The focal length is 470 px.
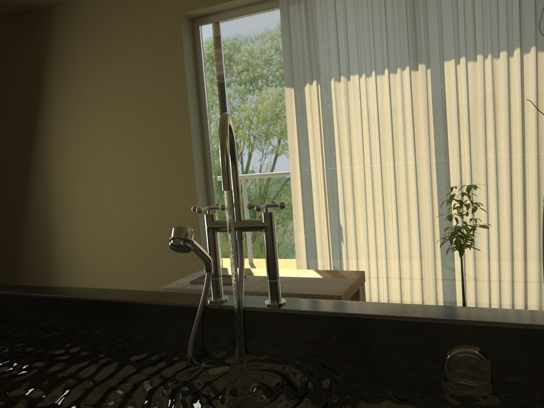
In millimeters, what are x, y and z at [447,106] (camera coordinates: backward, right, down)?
(-2931, 1092, -562)

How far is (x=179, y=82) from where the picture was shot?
377 cm

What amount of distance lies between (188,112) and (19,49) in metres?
2.00

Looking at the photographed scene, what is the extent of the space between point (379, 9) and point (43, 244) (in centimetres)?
371

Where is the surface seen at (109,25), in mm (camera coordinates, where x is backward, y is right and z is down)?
(-3999, -1382, -1452)

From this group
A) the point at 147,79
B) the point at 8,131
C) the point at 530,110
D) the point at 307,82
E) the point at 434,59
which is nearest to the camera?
the point at 530,110

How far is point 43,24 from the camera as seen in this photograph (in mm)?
4308

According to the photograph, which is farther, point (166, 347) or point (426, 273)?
point (426, 273)

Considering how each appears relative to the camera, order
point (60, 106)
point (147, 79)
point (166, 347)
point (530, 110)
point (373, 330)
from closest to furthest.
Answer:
point (373, 330) < point (166, 347) < point (530, 110) < point (147, 79) < point (60, 106)

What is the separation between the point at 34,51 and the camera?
14.4ft

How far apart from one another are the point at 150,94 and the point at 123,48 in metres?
0.48

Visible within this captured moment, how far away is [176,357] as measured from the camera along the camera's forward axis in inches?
45.4

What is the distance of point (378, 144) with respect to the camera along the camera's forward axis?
3136mm

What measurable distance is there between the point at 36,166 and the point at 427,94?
3.61 metres

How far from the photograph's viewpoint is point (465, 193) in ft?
7.77

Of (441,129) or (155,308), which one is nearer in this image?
(155,308)

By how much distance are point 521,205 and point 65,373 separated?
2.64 m

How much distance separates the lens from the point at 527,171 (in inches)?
109

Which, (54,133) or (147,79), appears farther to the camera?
(54,133)

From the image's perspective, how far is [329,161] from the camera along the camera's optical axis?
3278 mm

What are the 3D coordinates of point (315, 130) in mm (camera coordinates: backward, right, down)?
(-3290, 302, -464)

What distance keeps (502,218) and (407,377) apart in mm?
2218

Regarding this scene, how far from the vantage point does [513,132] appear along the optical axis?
2.78 m
